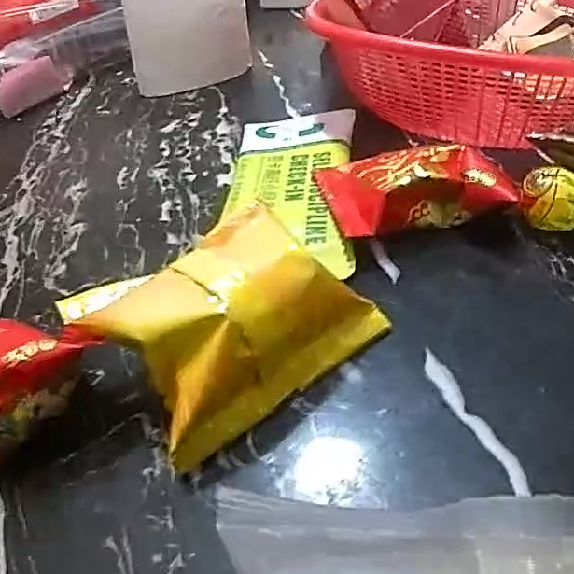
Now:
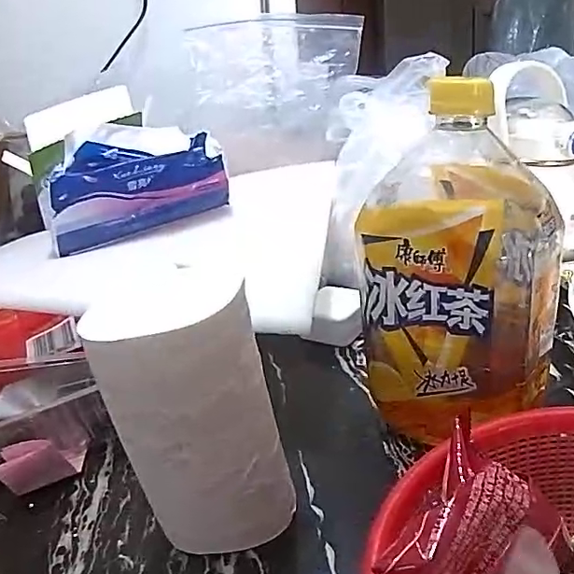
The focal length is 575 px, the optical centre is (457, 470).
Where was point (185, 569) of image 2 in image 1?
[153, 103]
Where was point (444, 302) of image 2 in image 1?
out of view
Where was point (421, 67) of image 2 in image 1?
out of view
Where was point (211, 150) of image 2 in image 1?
out of view
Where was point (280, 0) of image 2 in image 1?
out of view
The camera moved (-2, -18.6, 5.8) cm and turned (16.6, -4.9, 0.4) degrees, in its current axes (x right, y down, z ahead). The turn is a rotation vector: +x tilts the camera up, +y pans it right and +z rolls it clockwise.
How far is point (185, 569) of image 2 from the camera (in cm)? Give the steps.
Match in image 1: (153, 103)
Lens distortion: too large to triangulate
Depth by eye: about 26.7 cm
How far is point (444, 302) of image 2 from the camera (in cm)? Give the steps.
Match in image 1: out of view, so can't triangulate
Depth by eye: about 26.1 cm
